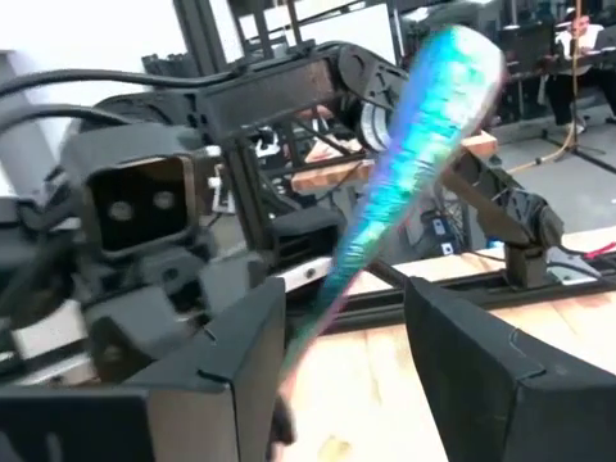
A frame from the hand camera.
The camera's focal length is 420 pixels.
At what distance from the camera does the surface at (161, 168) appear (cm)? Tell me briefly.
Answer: From the viewpoint of this photo, the surface at (161, 168) is 17.2 cm away.
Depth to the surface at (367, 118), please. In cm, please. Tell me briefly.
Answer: From where the picture was taken, the surface at (367, 118) is about 38.3 cm away.
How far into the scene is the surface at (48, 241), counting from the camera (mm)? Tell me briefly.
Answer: Measured from the camera, the surface at (48, 241) is 202 mm away.
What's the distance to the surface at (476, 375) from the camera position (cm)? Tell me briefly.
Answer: From the viewpoint of this photo, the surface at (476, 375) is 7.2 cm away.
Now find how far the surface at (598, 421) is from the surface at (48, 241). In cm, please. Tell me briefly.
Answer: The distance separating the surface at (48, 241) and the surface at (598, 421) is roughly 22.2 cm.
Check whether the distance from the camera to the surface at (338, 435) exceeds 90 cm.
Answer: no
